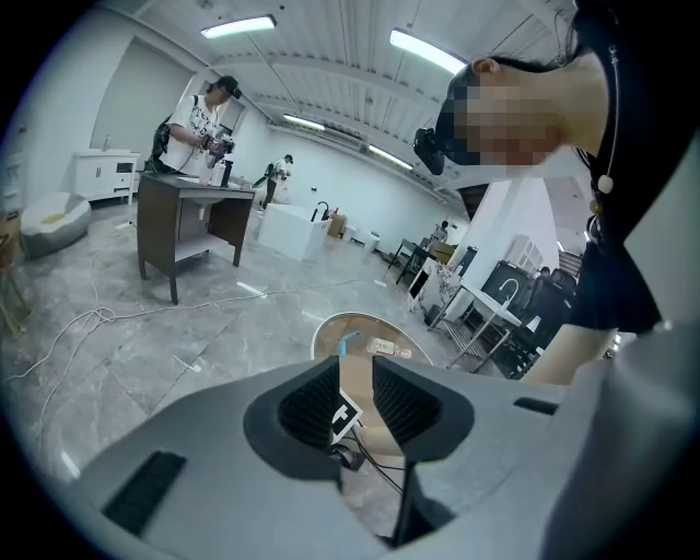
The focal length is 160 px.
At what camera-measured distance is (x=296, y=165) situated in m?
4.327

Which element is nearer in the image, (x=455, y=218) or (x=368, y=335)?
(x=368, y=335)

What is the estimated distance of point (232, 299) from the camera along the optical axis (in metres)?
1.060

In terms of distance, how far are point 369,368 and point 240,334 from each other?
793 millimetres

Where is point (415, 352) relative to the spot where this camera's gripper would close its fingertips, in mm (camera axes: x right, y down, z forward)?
(320, 347, 674)

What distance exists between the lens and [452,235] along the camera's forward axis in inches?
192.62

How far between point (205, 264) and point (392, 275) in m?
3.332

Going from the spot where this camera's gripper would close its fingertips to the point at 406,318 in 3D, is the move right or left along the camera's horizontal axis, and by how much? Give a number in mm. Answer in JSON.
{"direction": "right", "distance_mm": 694}

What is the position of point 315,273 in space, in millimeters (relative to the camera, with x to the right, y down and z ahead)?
(-455, -24, 2039)

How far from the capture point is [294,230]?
202.8 cm

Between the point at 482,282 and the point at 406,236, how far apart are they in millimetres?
3414

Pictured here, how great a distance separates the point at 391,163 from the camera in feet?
13.484

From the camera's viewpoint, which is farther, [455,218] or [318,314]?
[455,218]

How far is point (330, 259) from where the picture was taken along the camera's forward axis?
109.08 inches

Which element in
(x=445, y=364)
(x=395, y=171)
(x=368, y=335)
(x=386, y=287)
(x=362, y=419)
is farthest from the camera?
(x=395, y=171)

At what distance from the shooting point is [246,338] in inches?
34.08

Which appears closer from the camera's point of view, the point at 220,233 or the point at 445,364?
the point at 220,233

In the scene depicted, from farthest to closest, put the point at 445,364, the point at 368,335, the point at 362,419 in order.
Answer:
the point at 445,364 → the point at 368,335 → the point at 362,419

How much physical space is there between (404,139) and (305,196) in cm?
316.5

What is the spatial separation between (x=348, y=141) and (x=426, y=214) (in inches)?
123.50

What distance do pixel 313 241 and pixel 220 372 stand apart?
1.982 metres

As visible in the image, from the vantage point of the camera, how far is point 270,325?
1.046m

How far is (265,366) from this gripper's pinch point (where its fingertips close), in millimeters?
933

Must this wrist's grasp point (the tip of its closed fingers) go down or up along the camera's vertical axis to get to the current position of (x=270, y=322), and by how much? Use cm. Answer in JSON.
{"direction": "down", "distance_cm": 27.1}

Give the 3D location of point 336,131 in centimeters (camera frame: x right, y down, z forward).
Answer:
(-38.6, -357.4, 331.9)

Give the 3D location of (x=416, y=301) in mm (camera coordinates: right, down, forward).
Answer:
(904, 359, 2227)

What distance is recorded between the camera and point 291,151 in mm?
4154
